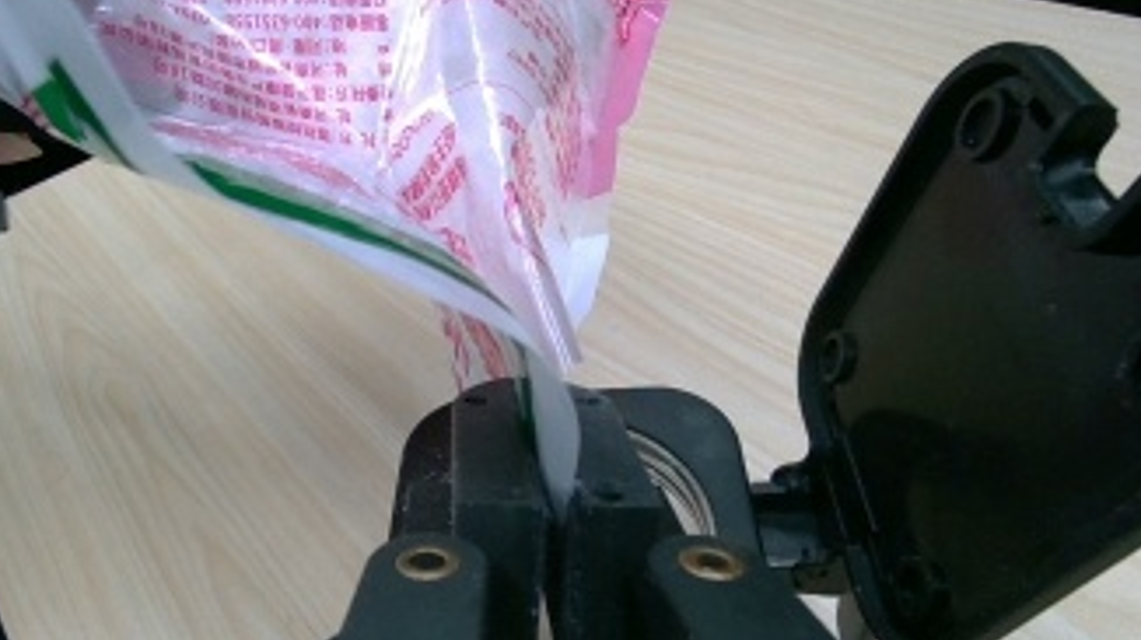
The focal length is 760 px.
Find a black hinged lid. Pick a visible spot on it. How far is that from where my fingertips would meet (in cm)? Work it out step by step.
Where the fingertips would meet: pixel (521, 439), depth ~ 11.2 cm
Black hinged lid: pixel (999, 372), depth ~ 10.2 cm
Forward = object depth - fingertip depth = 10.2 - 11.2 = -1.0 cm
Right of the fingertips ~ 6.4 cm
Down from the fingertips ~ -1.0 cm
Straight-line distance = sqrt(forward**2 + right**2 + down**2) = sqrt((-1.0)**2 + 6.4**2 + (-1.0)**2) = 6.6 cm
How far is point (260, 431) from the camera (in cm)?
29.6
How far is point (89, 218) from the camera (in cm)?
42.2
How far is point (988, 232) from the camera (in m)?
0.107
